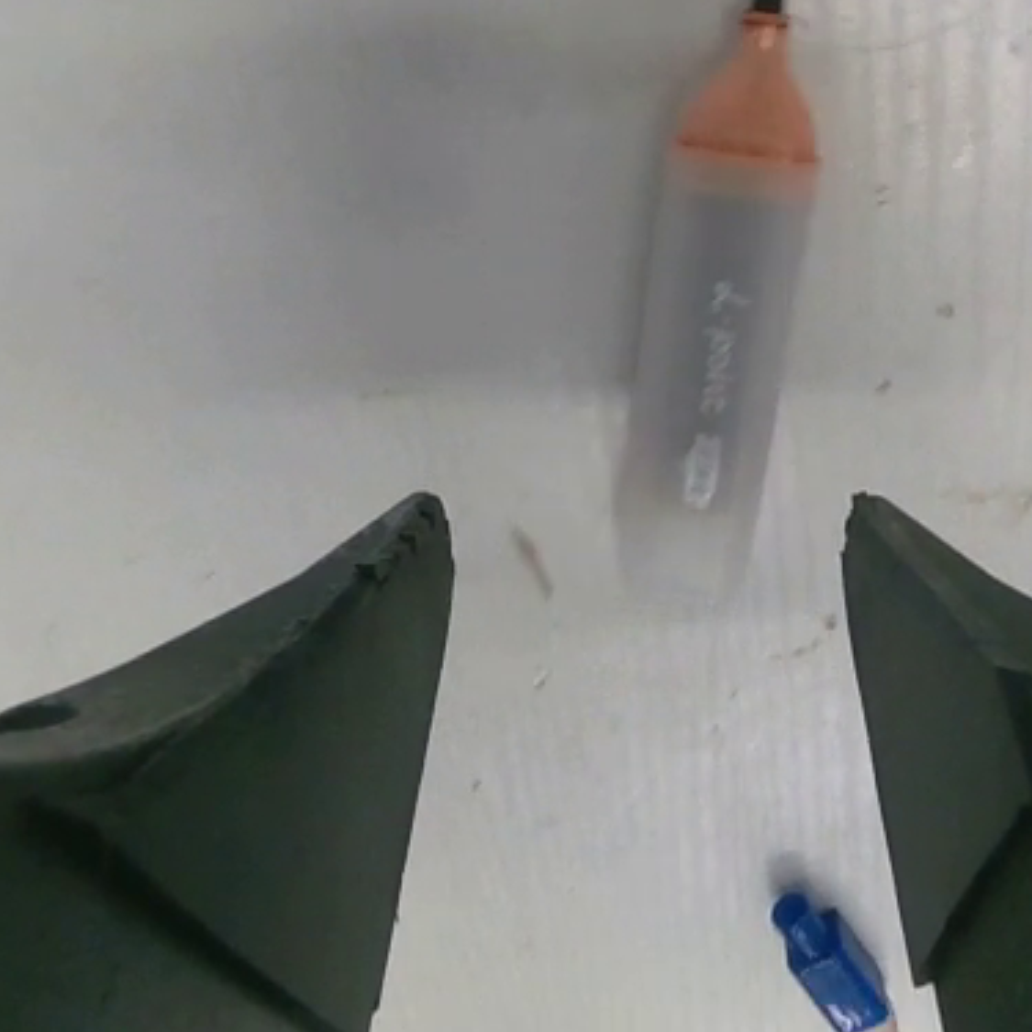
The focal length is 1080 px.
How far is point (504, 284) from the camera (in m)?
0.178
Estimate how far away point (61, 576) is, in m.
0.199
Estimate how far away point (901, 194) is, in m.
0.172
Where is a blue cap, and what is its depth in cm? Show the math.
Position in the image: (835, 972)
Edge pixels: (801, 985), (856, 944)
Size in pixels = √((856 − 801)² + (985 − 944)²) = 69 px
Physical size ≈ 1.4 cm
Depth = focal length × physical size / size in pixels = 1080 × 1.4 / 69 = 21.9 cm
